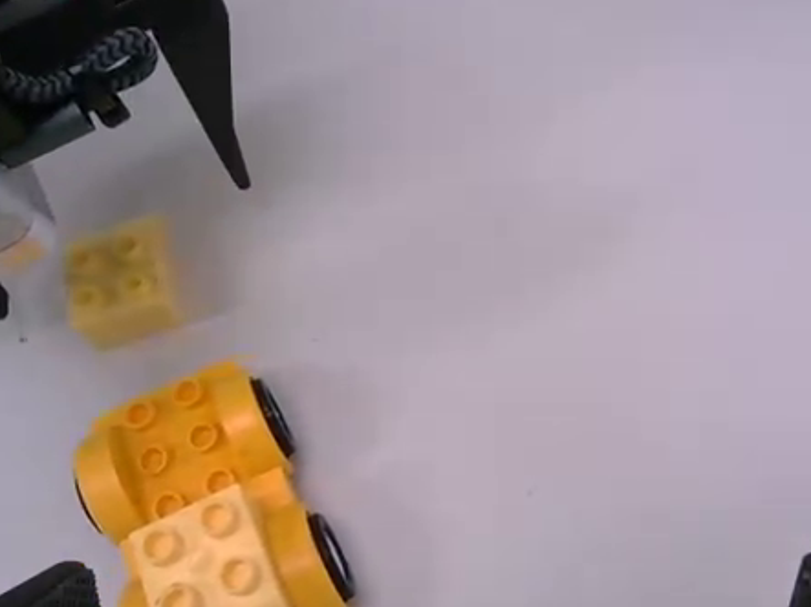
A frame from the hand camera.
Jaw opening for the yellow block at pixel (127, 282)?
A) 51 mm
B) 72 mm
C) 36 mm
Answer: C)
How far does the camera sit from the paler block at pixel (218, 593)?
A) 178 mm
B) 109 mm
Answer: A)
The yellow block at pixel (127, 282) is how far from the camera?
A) 137 mm
B) 77 mm
C) 245 mm
D) 439 mm
Answer: C)
